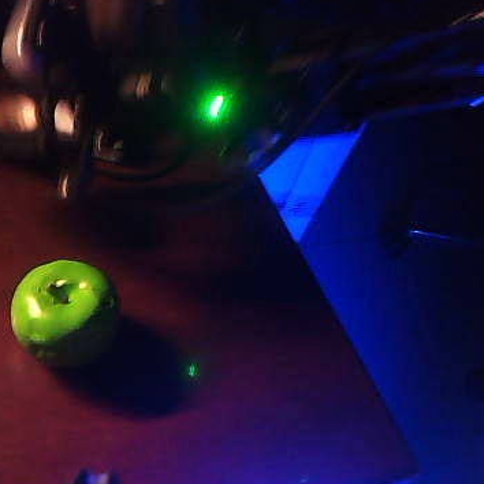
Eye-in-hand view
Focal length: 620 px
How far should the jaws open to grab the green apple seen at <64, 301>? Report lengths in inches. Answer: 3.1 inches
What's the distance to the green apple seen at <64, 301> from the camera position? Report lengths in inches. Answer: 17.7 inches
